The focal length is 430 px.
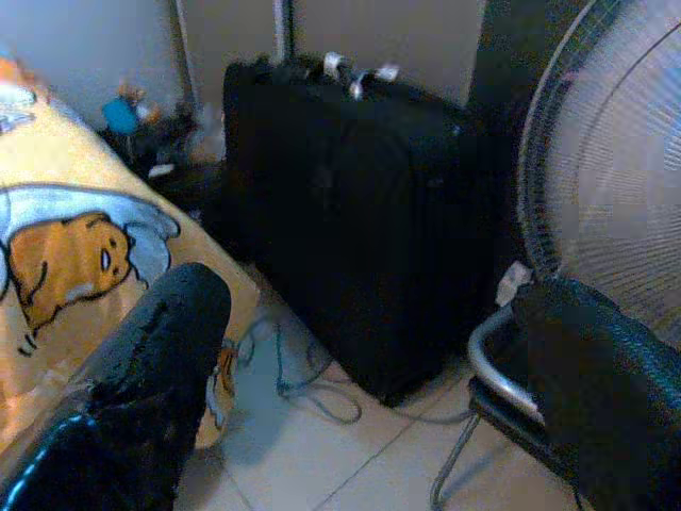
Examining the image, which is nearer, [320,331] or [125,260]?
[125,260]

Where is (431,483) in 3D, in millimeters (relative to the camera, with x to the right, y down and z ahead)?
(173, 446, 821)

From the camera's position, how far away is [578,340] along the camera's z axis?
0.078 metres

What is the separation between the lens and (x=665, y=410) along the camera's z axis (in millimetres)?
61

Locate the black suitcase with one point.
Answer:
(351,203)

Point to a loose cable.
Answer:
(302, 389)

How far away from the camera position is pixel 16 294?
51.0 centimetres

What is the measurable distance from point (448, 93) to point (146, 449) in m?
0.893

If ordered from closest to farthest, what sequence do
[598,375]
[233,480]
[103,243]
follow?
[598,375]
[103,243]
[233,480]

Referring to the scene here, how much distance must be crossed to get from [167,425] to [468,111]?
784 mm

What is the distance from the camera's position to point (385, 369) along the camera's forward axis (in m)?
0.872

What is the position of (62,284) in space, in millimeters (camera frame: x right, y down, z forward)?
(-352, 43, 542)

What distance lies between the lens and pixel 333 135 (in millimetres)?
750

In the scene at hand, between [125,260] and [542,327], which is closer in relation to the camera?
[542,327]

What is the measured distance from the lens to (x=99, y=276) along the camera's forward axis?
0.568m

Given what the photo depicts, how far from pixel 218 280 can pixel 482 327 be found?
0.518 meters

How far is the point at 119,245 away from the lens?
22.88 inches

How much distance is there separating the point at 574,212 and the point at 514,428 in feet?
0.805

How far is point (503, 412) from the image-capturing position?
49.0cm
